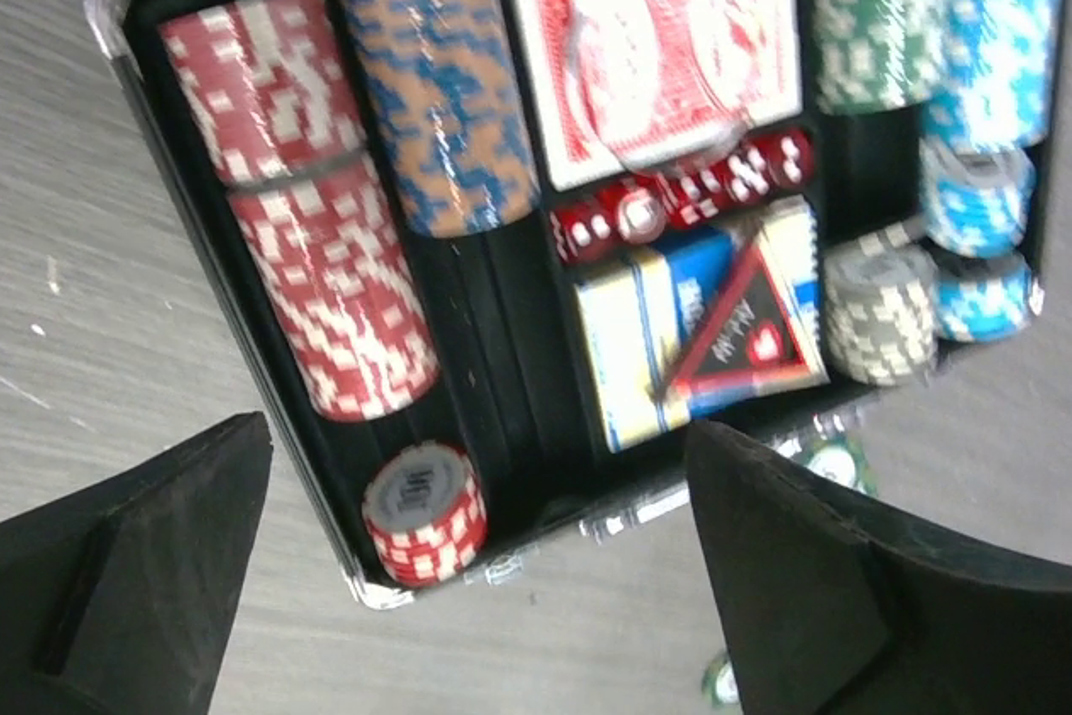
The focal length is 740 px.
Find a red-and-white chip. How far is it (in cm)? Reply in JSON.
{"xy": [320, 231], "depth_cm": 18.6}
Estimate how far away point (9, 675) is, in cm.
6.8
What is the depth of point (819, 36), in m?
0.23
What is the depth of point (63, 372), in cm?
22.5
